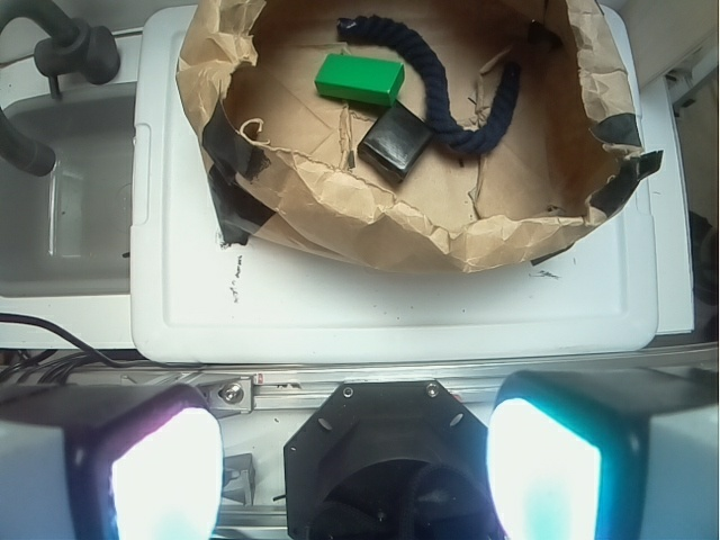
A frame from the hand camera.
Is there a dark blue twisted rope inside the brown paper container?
Yes, a dark blue twisted rope is lying inside it.

Camera distance of the black box at (396,145)? Measure in m. Answer in JSON.
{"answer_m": 0.270}

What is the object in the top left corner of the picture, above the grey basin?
A dark grey faucet

The spot at (428,117) vs the round brown paper nest at (371,231): how much deeper into the scene is the first? Measure in m. Answer in JSON.
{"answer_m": 0.100}

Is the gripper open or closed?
The gripper is open, with its two fingers held wide apart.

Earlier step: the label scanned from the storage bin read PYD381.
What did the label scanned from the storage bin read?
The label read PYD381.

